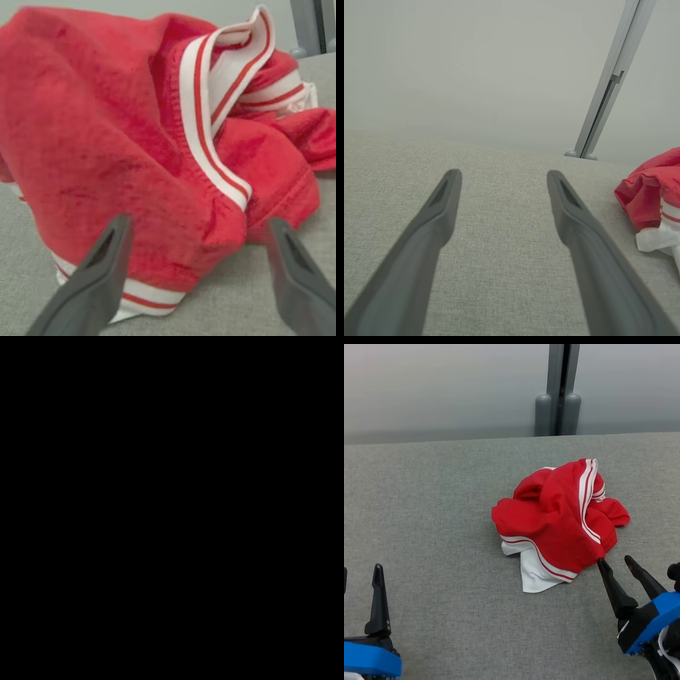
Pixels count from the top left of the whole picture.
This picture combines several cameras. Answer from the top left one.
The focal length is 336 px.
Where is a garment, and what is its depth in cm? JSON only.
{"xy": [122, 143], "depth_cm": 13.0}
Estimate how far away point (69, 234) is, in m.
0.14
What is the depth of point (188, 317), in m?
0.17
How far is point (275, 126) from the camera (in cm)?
18.8
